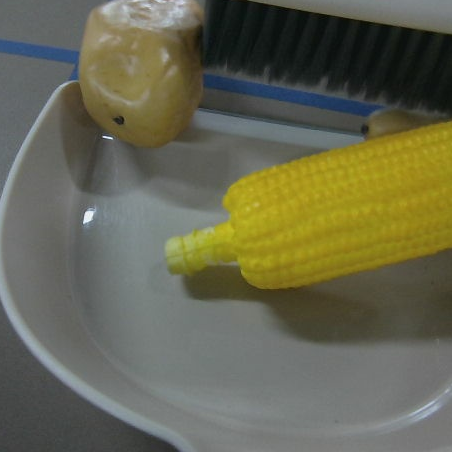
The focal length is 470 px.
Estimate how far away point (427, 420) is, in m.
0.181
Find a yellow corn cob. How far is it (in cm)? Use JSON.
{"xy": [330, 214], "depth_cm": 16.9}
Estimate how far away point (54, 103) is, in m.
0.215
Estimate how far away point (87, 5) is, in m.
0.293
